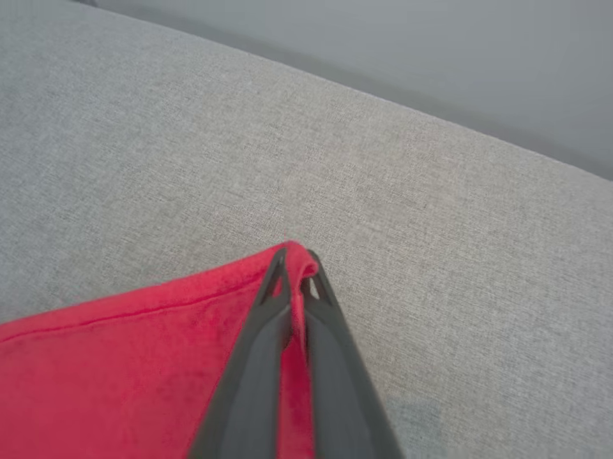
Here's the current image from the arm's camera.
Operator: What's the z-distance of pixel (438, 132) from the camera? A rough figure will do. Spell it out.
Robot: Twenty-four centimetres.
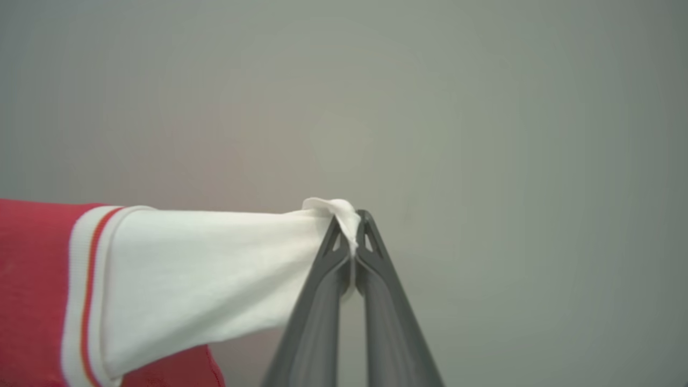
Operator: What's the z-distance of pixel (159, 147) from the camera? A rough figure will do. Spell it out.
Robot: Twenty-eight centimetres.
